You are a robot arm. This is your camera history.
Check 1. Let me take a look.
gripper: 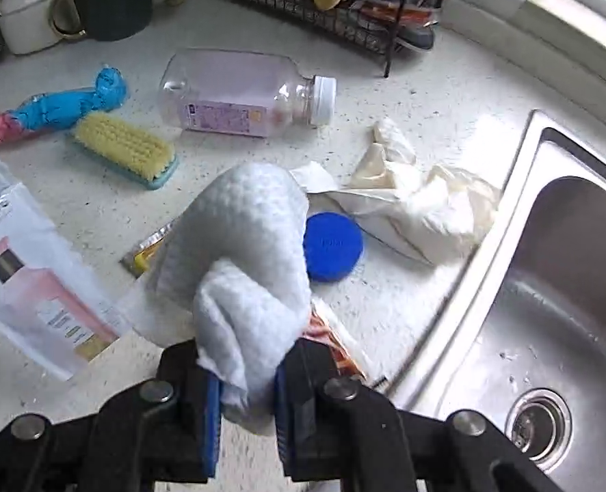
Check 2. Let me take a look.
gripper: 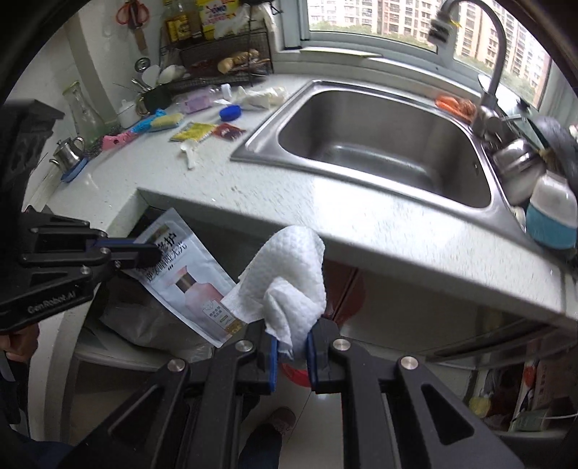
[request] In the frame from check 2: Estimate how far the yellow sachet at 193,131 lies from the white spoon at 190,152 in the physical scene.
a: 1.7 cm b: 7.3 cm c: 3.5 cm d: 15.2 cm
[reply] b
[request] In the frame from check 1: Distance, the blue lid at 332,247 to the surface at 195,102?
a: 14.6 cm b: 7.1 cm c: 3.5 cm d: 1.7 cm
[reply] a
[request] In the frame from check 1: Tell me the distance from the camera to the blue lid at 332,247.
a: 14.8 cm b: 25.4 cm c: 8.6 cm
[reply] b
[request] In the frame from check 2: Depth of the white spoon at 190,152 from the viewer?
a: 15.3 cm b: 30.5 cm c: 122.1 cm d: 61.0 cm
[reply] b
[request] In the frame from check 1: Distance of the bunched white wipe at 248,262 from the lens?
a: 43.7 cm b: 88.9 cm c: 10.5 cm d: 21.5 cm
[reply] c
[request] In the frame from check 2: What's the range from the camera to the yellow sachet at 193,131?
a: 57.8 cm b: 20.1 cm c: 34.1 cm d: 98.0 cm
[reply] c
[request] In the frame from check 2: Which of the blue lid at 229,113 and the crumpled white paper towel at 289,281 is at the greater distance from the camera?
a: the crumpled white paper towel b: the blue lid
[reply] b
